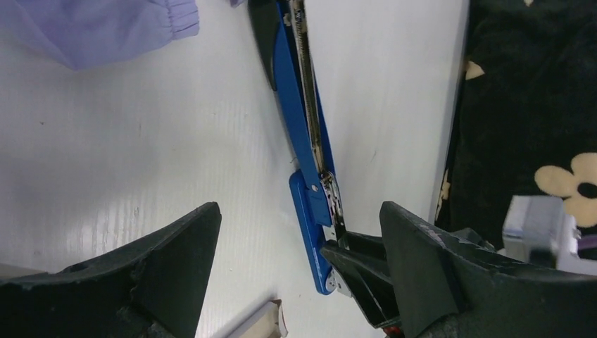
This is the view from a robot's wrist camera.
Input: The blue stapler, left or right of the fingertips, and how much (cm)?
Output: Left by 1.2 centimetres
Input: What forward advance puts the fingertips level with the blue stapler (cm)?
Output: 10.6 centimetres
